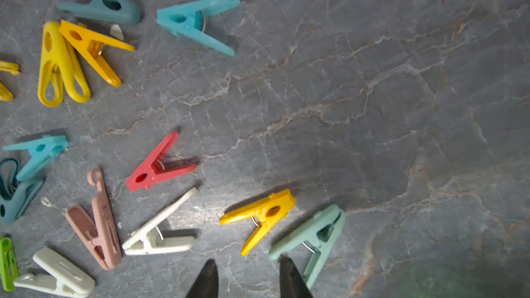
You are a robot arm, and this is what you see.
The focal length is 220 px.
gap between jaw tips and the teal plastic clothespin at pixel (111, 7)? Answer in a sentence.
I'd put it at 18.1 cm.
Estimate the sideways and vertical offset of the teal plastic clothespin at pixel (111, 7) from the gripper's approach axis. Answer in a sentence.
In the end effector's frame, pointing the fingers straight at the teal plastic clothespin at pixel (111, 7) calls for a shift of 9.5 cm to the left and 10.2 cm up.
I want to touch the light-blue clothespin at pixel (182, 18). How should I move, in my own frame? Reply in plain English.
To get to the light-blue clothespin at pixel (182, 18): 4.3 cm to the left, 9.5 cm up and 10.7 cm forward.
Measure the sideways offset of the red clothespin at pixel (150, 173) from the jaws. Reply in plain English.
7.1 cm to the left to line up with the red clothespin at pixel (150, 173).
